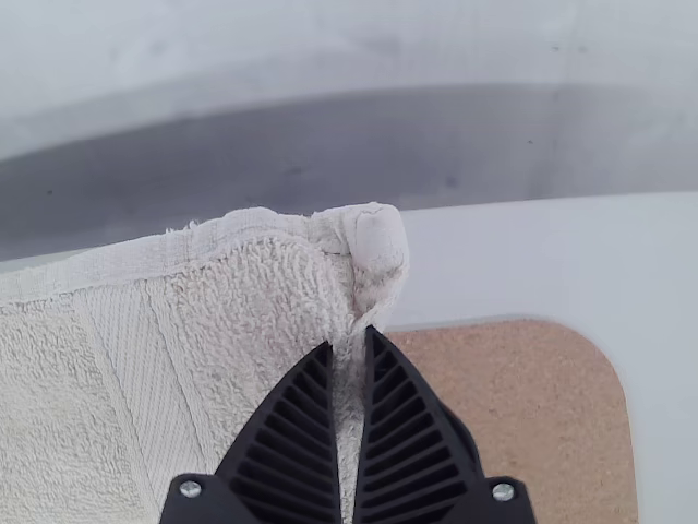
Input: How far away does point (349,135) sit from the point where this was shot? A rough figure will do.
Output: roughly 61 centimetres
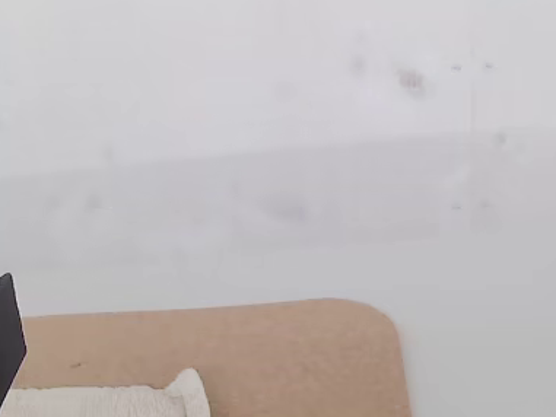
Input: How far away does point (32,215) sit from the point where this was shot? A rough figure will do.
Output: roughly 83 centimetres
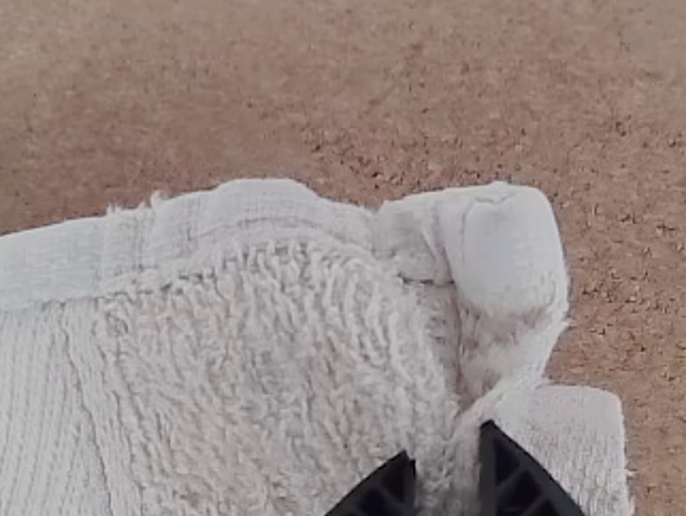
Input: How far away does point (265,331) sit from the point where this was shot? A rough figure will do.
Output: roughly 19 centimetres
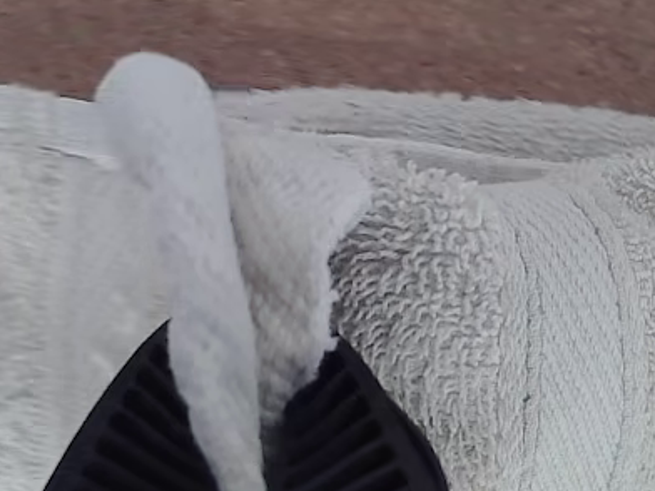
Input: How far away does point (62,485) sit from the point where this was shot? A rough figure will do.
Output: roughly 10 centimetres
